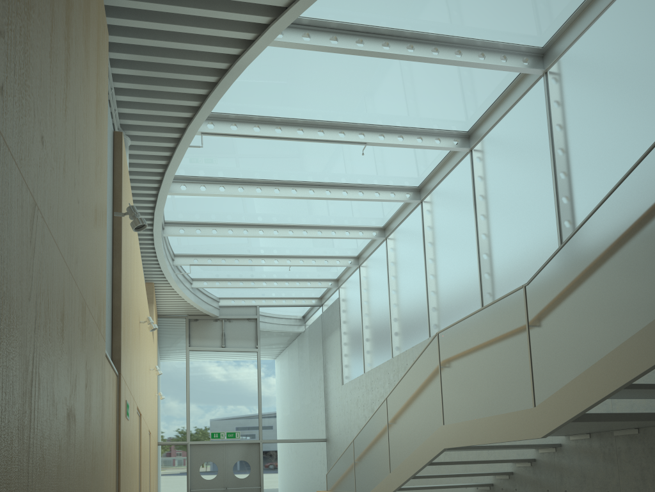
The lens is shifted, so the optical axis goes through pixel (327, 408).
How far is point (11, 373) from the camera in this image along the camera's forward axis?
139cm

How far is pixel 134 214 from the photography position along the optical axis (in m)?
4.02

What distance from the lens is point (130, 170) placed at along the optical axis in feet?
24.0

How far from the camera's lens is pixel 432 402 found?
601cm

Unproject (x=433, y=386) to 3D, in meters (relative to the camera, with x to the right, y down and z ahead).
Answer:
(1.17, -0.25, 5.98)

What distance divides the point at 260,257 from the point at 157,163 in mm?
5269

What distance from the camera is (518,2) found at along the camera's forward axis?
5.70 metres

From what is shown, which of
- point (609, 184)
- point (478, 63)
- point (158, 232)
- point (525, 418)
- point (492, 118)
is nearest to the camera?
point (525, 418)

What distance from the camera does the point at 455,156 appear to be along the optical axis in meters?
8.58

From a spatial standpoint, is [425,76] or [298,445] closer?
[425,76]

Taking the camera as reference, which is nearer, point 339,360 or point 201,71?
point 201,71

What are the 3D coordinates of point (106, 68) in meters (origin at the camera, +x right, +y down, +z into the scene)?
(-1.40, -2.15, 3.45)

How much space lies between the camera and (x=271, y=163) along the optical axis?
27.6 ft

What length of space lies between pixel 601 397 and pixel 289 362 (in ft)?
41.5

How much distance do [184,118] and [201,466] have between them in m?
9.99

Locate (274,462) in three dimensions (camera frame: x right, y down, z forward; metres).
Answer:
(-1.49, 1.51, 15.39)

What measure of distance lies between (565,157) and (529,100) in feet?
3.90

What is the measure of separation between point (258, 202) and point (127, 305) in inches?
217

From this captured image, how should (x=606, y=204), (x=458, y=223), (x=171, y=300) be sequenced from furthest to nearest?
(x=171, y=300), (x=458, y=223), (x=606, y=204)

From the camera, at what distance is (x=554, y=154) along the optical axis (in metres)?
6.39

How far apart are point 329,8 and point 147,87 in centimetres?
204

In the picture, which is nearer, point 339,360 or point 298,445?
point 339,360

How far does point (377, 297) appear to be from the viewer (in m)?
11.9
